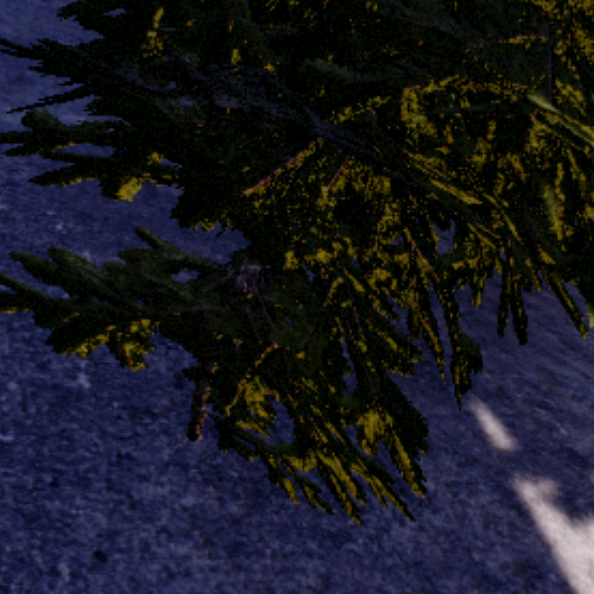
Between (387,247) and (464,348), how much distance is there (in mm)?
809

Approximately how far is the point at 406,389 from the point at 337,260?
954 mm

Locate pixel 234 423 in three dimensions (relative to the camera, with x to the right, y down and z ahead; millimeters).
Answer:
(-158, 331, 1983)

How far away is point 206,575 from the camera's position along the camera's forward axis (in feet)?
8.40

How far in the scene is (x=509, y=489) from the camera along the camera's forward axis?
3381 millimetres

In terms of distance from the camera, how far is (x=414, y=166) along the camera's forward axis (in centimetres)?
262

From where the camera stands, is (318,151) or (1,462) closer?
(1,462)

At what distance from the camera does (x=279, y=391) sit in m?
2.31

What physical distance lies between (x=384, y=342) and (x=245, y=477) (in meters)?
0.82

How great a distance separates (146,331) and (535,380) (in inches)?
112

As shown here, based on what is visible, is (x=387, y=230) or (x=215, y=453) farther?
(x=387, y=230)

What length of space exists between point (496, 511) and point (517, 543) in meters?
0.17

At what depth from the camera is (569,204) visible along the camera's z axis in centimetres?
284

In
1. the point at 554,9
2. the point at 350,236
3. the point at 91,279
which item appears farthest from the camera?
the point at 350,236

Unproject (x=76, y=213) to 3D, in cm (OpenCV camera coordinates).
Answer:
(-132, -54, 428)

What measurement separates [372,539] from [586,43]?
8.42ft

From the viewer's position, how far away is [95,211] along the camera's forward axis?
14.3ft

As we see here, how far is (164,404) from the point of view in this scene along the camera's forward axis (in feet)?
10.4

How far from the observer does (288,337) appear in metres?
2.62

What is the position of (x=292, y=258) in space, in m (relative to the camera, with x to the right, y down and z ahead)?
(0.00, -0.19, 3.03)

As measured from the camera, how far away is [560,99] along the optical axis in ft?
9.77

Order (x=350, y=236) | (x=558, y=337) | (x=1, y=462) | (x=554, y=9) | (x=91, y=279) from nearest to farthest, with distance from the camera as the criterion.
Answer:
(x=91, y=279), (x=1, y=462), (x=554, y=9), (x=350, y=236), (x=558, y=337)

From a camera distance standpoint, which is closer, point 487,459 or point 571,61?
point 571,61
